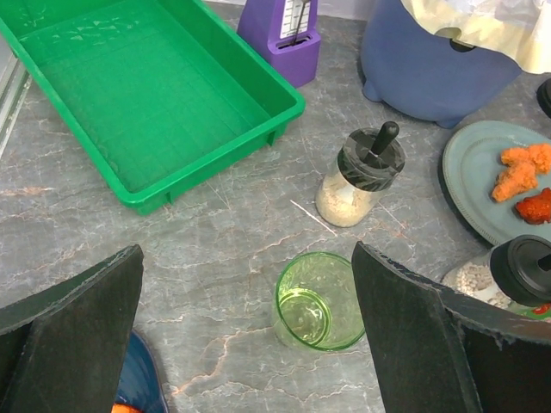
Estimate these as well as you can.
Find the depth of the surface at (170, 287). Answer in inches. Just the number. 15.0
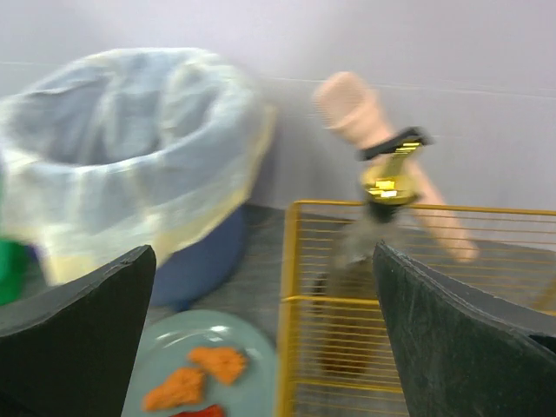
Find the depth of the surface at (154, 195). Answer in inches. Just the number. 13.0
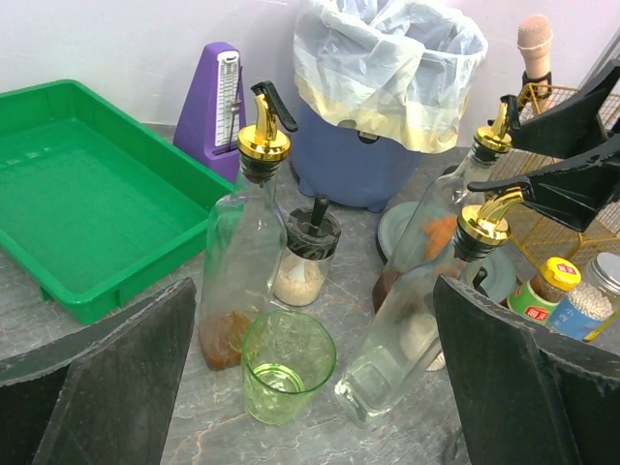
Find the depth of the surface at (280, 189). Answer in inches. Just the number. 26.4
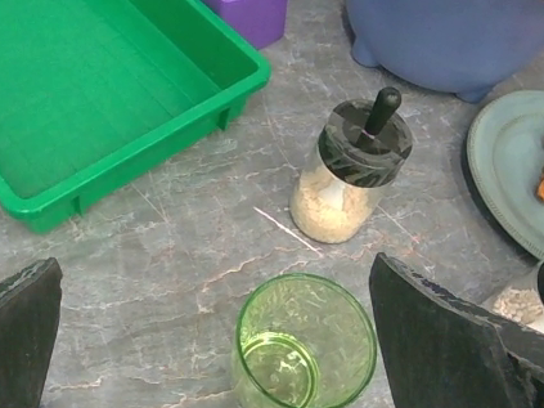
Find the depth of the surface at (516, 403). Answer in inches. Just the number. 3.2
